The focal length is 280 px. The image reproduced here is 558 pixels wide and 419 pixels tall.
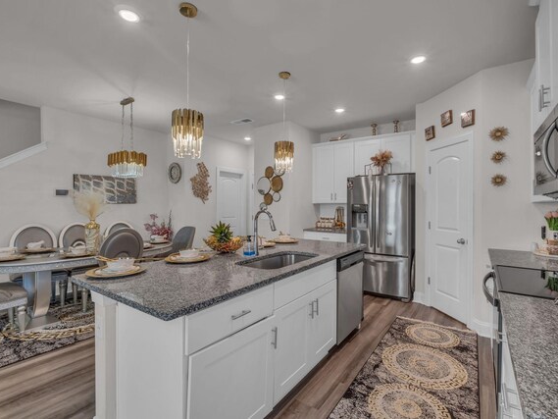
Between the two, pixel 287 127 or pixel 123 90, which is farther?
pixel 287 127

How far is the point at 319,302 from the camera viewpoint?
83.9 inches

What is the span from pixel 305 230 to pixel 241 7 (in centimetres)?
331

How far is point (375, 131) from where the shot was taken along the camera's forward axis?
4.45 metres

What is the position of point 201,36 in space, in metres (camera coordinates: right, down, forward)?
(-0.62, -1.40, 2.29)

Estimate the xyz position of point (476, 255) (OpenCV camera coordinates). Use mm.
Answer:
(2028, 474, 2765)

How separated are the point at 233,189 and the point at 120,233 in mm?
3479

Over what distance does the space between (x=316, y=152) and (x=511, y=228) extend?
3037mm

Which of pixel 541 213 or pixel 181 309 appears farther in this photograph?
pixel 541 213

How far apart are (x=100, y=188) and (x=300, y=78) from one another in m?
3.51

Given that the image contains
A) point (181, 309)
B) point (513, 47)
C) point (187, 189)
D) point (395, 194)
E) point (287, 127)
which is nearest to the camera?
point (181, 309)

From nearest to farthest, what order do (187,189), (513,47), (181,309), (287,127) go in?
(181,309), (513,47), (287,127), (187,189)

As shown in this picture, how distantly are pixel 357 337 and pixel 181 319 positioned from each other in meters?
2.10

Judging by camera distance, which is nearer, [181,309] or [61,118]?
[181,309]

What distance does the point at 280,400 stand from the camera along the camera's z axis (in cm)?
180

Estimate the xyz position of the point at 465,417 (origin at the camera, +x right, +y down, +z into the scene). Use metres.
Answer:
(1.14, 1.26, 1.64)

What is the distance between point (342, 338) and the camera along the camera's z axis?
2491 mm

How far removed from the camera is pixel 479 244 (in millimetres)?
2733

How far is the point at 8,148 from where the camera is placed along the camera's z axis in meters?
4.19

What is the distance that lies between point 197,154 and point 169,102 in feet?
6.96

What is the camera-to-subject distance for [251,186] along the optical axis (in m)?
6.50

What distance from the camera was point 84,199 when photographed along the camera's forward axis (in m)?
2.99

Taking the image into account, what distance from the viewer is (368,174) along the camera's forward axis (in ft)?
14.1
